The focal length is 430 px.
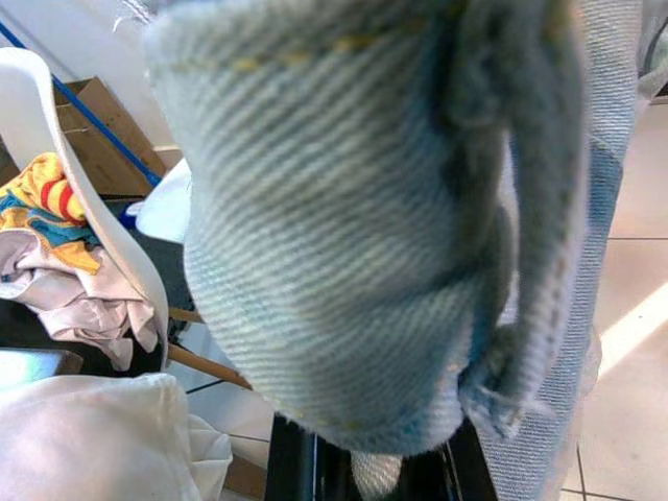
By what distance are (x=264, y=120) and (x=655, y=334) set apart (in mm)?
1023

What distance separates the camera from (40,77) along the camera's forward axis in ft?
1.488

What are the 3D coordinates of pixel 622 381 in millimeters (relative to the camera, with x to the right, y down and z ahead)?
(543, 249, 788)

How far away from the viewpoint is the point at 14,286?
1.490 ft

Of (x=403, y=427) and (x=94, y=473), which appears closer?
(x=403, y=427)

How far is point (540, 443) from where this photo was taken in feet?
0.333

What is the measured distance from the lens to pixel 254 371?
0.060m

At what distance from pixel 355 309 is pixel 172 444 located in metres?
0.360

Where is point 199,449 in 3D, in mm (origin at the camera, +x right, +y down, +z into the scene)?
(-126, 184, 387)

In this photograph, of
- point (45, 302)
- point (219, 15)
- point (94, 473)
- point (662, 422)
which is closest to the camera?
point (219, 15)

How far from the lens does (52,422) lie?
27.6 cm

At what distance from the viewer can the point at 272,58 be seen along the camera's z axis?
0.046m

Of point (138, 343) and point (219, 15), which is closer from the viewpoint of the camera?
point (219, 15)

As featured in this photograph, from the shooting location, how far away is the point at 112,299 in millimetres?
498

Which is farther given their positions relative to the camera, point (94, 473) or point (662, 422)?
point (662, 422)

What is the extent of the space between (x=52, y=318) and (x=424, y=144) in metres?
0.519

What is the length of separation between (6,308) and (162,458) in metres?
0.257

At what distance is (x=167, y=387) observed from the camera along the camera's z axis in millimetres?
353

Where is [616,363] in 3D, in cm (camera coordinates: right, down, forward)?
(54.5, 22.0, 80.8)

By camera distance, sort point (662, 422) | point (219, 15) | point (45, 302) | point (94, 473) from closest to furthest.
point (219, 15) < point (94, 473) < point (45, 302) < point (662, 422)

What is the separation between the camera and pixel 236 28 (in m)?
0.045

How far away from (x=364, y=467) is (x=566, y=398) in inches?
2.60

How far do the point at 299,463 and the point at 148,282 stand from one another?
54.6cm
